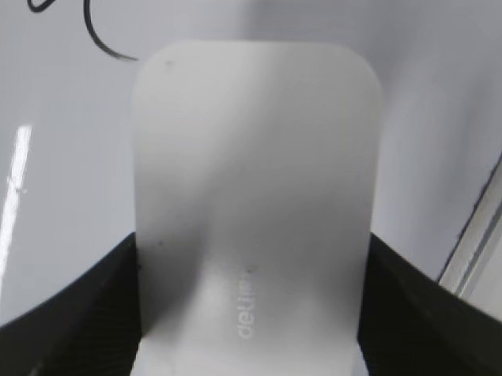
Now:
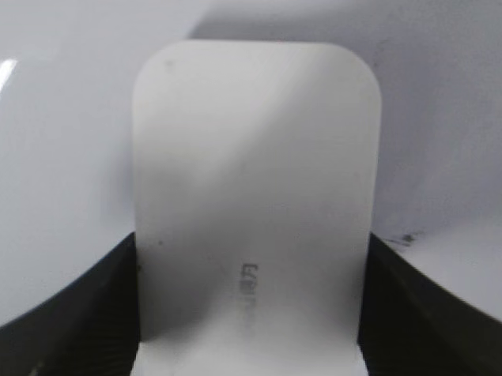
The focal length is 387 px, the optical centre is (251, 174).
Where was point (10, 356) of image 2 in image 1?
on the gripper
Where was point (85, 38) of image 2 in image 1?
out of view
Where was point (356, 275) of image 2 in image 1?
on the gripper
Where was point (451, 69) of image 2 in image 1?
out of view
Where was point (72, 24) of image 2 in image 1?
out of view
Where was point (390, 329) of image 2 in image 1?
on the gripper
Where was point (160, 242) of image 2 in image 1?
moved
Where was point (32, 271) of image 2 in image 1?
out of view
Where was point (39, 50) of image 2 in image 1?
out of view
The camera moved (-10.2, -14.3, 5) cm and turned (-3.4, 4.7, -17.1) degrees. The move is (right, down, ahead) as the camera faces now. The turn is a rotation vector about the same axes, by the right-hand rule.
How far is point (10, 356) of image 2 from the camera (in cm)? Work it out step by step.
Same point in image 1: it moves with the camera, so can't triangulate
Depth by eye ≈ 6.1 cm
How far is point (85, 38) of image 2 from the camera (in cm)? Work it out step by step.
Same point in image 1: out of view, so can't triangulate
Depth by eye ≈ 13.2 cm
